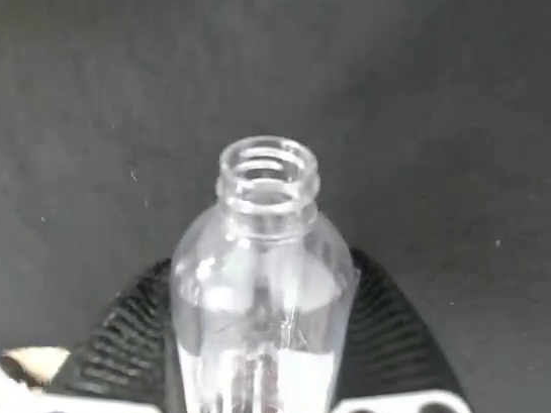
Could you figure out which of the point at (68, 277) and the point at (261, 134) is farther away?
Options: the point at (68, 277) | the point at (261, 134)
the point at (68, 277)
Is the camera more than 40 cm away from the point at (132, 145)?
Options: Yes | No
No
What's the distance to the point at (466, 223) from the camera position?
Options: 16.1 cm | 30.8 cm
16.1 cm
The point at (6, 224) and the point at (512, 72): which of them is farther from the lens?
Options: the point at (6, 224) | the point at (512, 72)
the point at (6, 224)
I'm checking: the point at (96, 34) further than 31 cm from the camera?
Options: Yes | No
No
